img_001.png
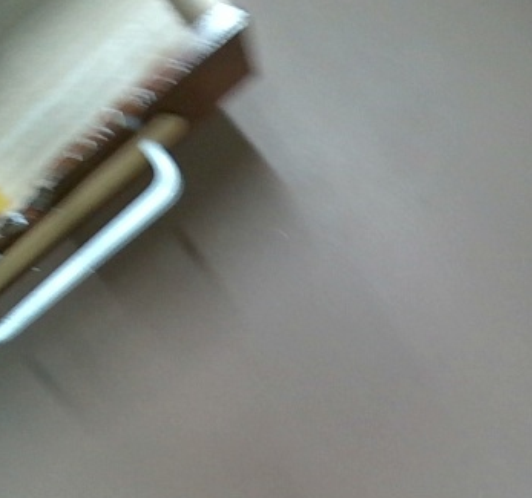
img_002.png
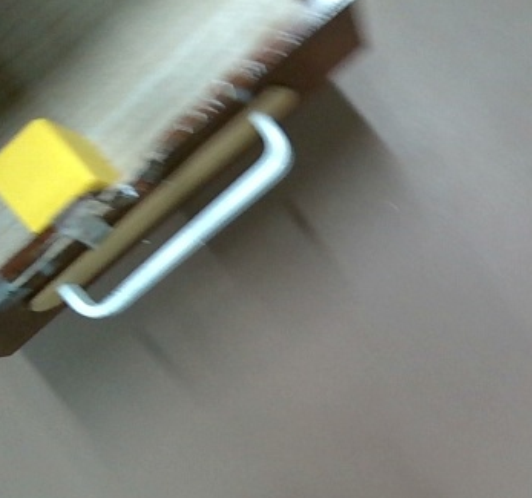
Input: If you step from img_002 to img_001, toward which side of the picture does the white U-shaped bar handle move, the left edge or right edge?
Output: left edge
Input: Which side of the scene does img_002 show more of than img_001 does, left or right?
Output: left
